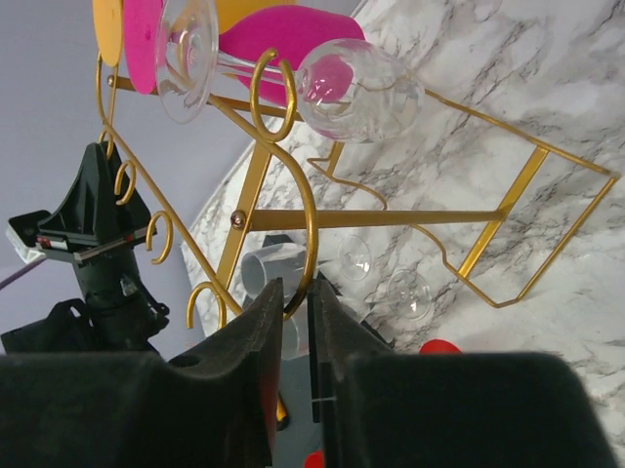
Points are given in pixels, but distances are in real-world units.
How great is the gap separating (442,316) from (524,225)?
0.492ft

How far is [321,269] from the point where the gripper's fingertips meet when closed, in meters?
0.492

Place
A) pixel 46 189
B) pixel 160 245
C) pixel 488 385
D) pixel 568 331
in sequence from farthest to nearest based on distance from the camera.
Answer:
pixel 160 245
pixel 46 189
pixel 568 331
pixel 488 385

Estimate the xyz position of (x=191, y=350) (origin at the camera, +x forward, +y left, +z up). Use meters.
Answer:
(0.081, 0.026, -0.024)

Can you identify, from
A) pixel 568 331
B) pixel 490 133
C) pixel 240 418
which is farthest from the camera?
pixel 490 133

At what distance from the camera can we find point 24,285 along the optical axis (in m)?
0.877

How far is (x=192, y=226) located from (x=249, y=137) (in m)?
0.359

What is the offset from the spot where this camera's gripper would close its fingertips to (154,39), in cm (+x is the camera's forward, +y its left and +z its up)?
(8.2, 9.2, 14.0)

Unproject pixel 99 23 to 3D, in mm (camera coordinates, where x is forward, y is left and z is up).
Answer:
(299, 171, 168)

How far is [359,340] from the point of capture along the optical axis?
8.4cm

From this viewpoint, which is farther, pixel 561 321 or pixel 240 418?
pixel 561 321

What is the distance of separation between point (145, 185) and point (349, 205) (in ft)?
1.485

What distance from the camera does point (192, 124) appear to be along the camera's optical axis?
66.6 cm

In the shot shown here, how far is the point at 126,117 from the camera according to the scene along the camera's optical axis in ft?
1.955

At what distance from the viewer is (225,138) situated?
2.419 ft

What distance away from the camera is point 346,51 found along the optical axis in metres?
0.244

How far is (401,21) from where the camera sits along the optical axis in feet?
1.590

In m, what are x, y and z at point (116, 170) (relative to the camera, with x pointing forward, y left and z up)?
(0.334, 0.175, 0.059)

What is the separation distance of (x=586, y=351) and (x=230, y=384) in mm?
420

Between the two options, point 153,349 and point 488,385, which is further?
point 153,349

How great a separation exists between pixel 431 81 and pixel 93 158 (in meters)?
0.378

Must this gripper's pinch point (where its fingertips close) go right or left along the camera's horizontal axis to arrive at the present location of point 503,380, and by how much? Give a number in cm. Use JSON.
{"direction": "right", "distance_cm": 2.1}

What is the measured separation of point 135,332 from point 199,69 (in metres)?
0.295

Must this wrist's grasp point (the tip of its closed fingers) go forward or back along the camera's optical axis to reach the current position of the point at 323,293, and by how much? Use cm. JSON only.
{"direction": "back", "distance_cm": 2.8}

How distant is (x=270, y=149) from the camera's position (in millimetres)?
156

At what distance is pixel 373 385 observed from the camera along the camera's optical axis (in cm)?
3.1

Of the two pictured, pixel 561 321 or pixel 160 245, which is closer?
pixel 561 321
